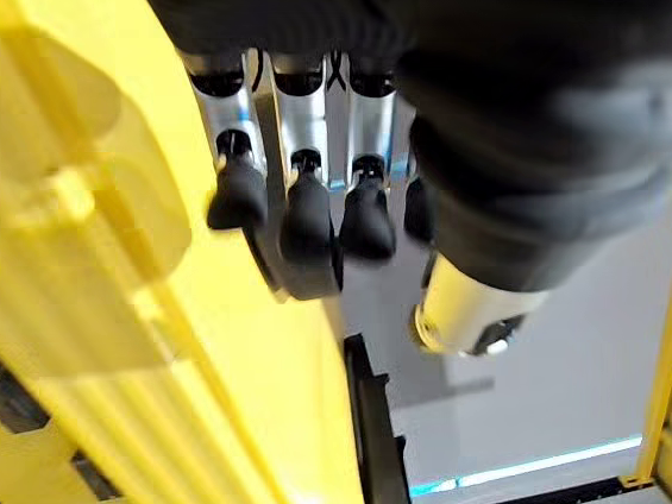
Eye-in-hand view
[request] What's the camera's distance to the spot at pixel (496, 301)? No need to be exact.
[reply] 7 cm
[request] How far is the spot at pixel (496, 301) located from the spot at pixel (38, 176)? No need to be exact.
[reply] 12 cm
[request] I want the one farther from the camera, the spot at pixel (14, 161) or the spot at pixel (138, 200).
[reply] The spot at pixel (138, 200)
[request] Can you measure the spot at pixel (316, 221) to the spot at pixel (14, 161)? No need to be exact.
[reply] 8 cm
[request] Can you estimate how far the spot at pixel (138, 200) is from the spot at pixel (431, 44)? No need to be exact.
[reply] 10 cm
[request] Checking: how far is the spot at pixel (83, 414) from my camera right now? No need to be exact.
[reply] 13 cm
